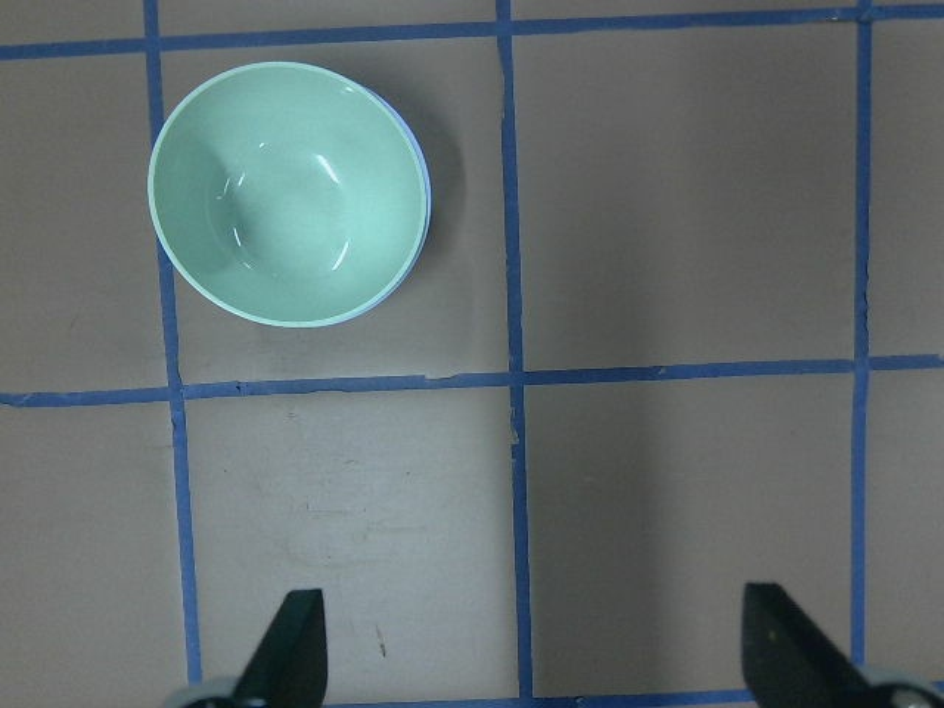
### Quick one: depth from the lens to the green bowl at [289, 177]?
Roughly 462 mm.

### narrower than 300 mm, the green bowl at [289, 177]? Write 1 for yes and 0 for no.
1

